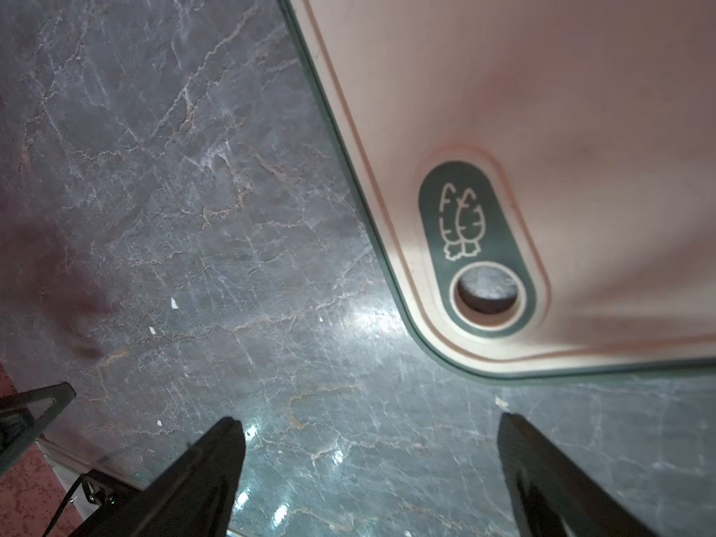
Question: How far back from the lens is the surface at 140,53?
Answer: 16.2 centimeters

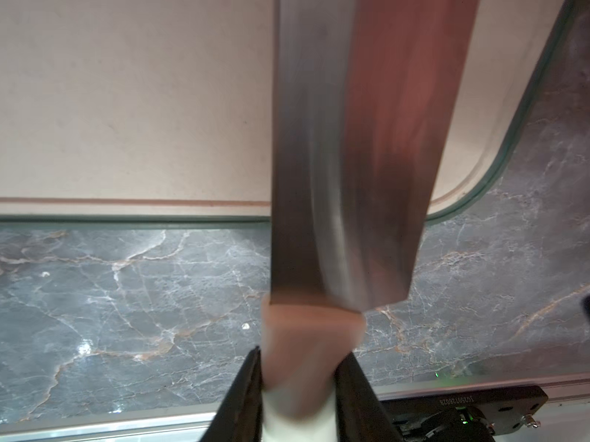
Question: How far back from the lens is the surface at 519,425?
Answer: 26.0 centimeters

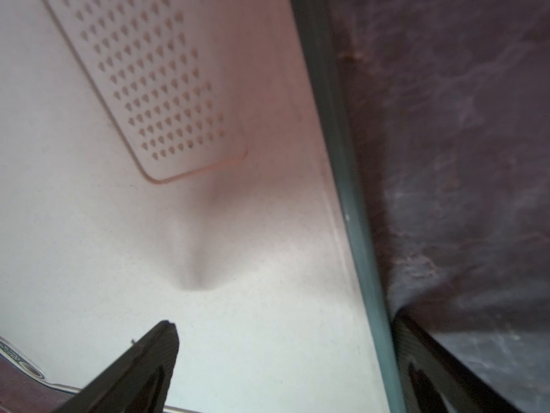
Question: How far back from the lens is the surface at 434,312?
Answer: 8.4 centimeters

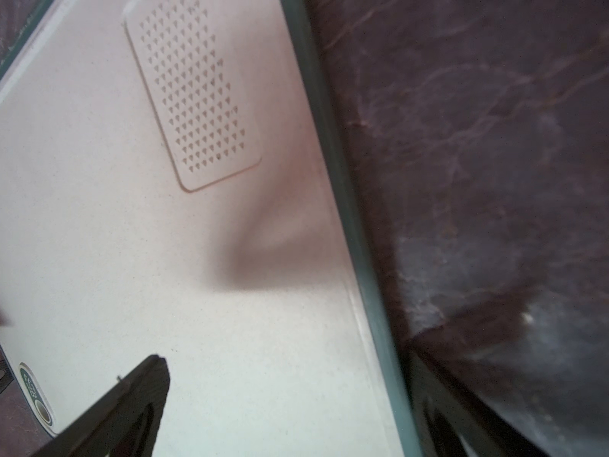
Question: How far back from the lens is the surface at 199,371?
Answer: 13.2 centimeters

